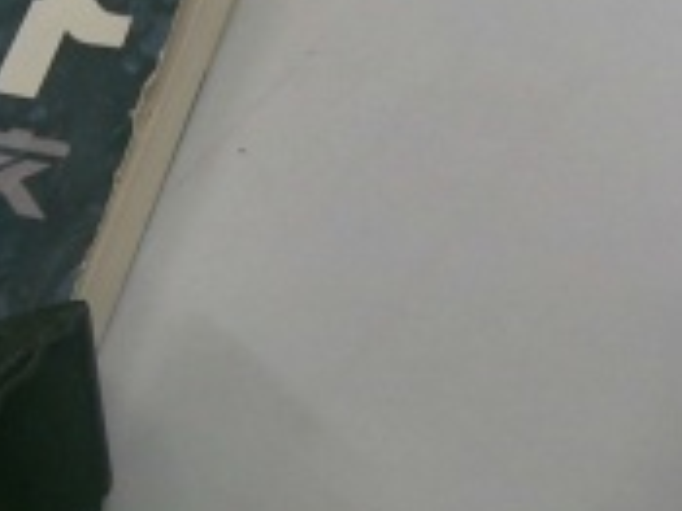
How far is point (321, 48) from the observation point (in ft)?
0.413

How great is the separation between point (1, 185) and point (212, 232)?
0.028m

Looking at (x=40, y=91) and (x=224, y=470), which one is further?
(x=40, y=91)

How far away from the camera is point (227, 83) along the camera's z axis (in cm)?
12.3

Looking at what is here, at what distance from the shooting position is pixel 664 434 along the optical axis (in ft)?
0.327

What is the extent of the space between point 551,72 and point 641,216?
0.086 feet

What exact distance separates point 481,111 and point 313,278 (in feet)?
0.115

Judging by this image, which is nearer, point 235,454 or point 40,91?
point 235,454

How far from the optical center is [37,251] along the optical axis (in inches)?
4.35

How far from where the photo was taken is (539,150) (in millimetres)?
118

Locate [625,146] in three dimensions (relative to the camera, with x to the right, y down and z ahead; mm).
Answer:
(41, -16, 118)

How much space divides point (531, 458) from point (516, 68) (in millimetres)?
58

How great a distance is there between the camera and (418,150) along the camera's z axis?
0.118 meters

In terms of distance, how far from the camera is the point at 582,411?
0.101 m

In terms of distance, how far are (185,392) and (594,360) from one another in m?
0.051

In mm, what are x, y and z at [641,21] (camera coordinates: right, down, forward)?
(46, -36, 127)

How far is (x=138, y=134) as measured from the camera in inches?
4.62

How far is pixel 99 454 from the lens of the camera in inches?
3.75

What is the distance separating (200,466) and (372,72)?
60 mm

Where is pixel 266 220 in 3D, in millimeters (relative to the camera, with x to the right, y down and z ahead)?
(-9, -5, 114)
